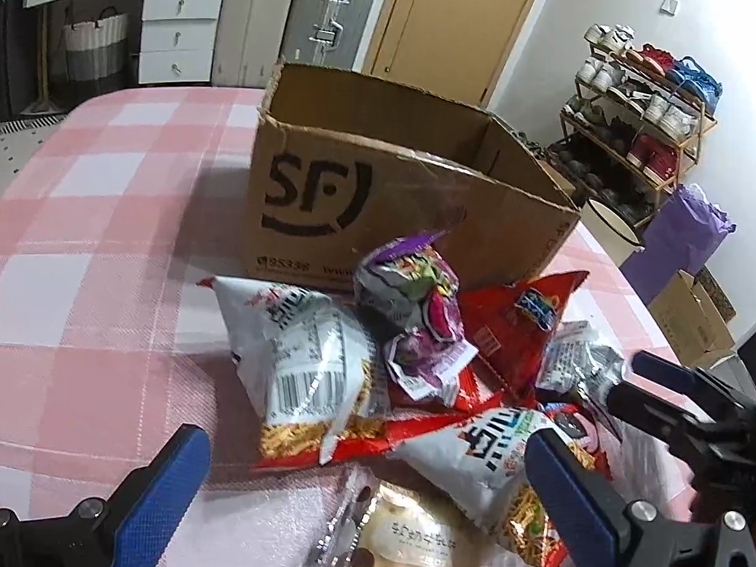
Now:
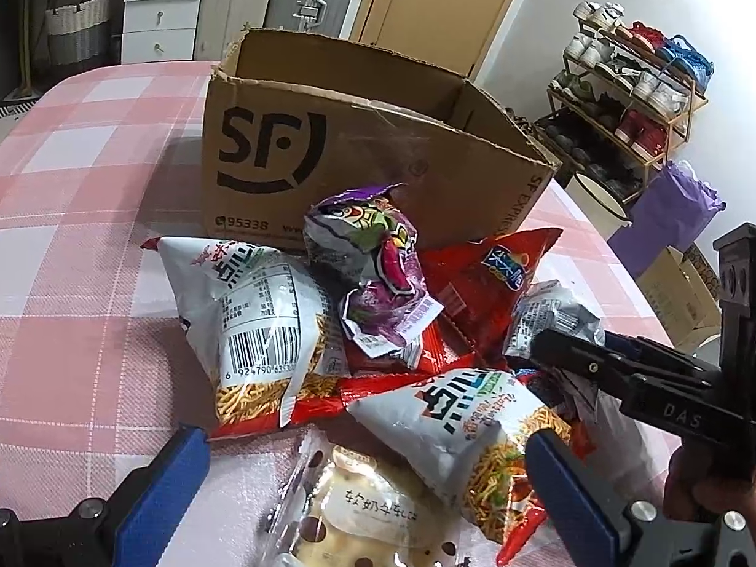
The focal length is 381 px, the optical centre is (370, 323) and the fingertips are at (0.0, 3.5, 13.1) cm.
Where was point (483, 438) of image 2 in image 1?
[521, 474]
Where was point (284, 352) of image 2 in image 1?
[329, 395]
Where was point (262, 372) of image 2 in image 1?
[307, 413]
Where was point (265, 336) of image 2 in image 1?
[312, 379]
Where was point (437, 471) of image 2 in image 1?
[478, 505]
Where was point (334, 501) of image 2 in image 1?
[381, 533]
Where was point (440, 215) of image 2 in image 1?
[475, 258]
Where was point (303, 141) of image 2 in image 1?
[349, 188]
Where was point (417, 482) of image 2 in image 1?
[457, 514]
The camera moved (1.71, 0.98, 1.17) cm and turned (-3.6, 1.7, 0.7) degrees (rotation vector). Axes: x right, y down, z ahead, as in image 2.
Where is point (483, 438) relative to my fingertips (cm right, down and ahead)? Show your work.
Match in image 1: (521, 474)
Lens distortion: too large to triangulate
Estimated depth ≈ 14.0 cm
Right of the camera ≈ 4.4 cm
Down from the camera ≈ 4.5 cm
From the fingertips = (right, down, depth) - fingertips = (4.4, 4.5, 14.0) - (0.0, 3.5, 13.1) = (4.4, 1.0, 0.9) cm
Would closing now pinch that exact spot? maybe
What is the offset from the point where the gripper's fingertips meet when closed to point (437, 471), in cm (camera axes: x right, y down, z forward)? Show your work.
Match in image 1: (478, 505)
Lens distortion: too large to triangulate
Estimated depth ≈ 14.6 cm
Right of the camera ≈ 2.7 cm
Down from the camera ≈ 6.1 cm
From the fingertips = (right, down, depth) - fingertips = (2.7, 6.1, 14.6) - (0.0, 3.5, 13.1) = (2.7, 2.6, 1.5) cm
Would closing now pinch that exact spot? no
